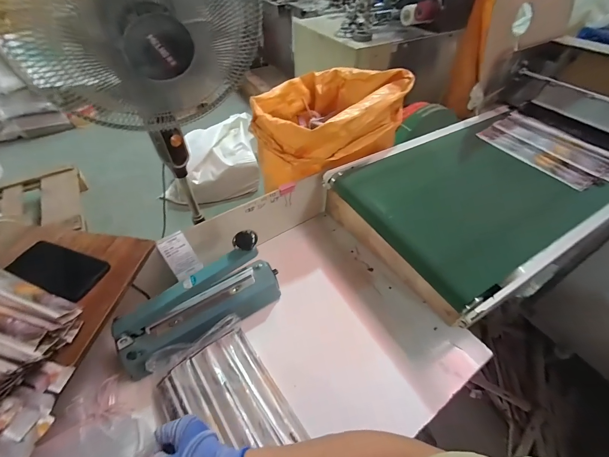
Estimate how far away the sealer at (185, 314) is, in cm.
52.2
